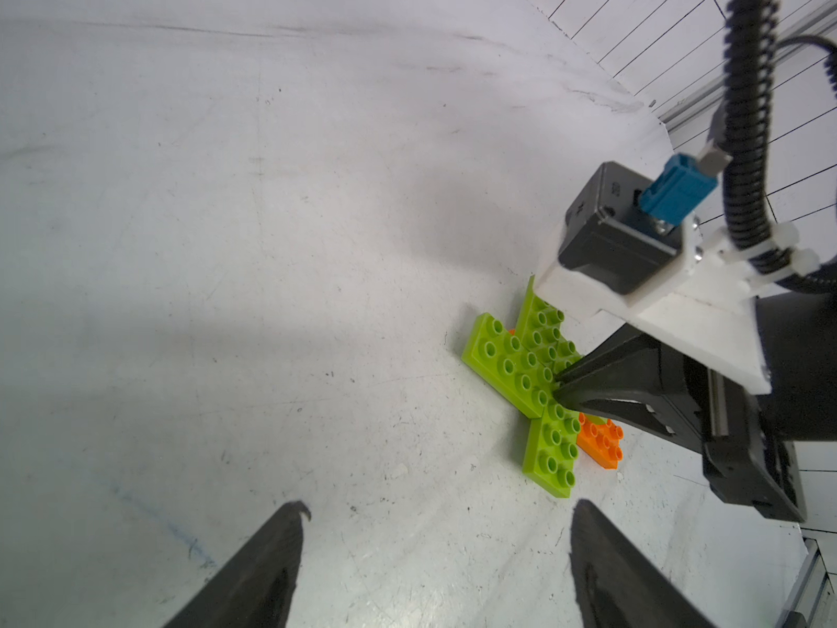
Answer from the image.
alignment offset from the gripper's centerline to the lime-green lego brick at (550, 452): 7.8 centimetres to the right; 7.5 centimetres down
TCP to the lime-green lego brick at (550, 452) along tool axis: 9.0 centimetres
